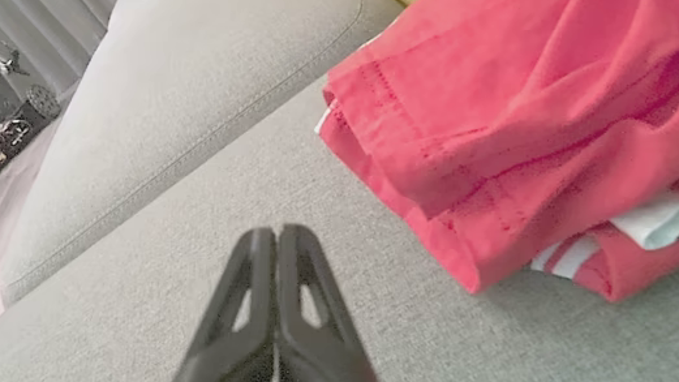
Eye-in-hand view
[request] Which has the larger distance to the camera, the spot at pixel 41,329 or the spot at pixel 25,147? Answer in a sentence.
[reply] Between the spot at pixel 41,329 and the spot at pixel 25,147, the one lying at greater depth is the spot at pixel 25,147.
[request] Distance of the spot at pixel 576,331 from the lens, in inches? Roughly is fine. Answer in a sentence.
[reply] In camera coordinates, the spot at pixel 576,331 has a depth of 7 in.
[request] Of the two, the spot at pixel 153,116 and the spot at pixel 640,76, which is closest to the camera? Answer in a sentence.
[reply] In the comparison between the spot at pixel 153,116 and the spot at pixel 640,76, the closer to the camera is the spot at pixel 640,76.
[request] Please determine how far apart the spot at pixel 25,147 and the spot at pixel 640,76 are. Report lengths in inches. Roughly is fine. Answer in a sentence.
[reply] Taking depth into account, the spot at pixel 25,147 and the spot at pixel 640,76 are 136 in apart.
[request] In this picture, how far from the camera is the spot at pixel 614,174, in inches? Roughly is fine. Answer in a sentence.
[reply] The spot at pixel 614,174 appears at a camera distance of 7 in.
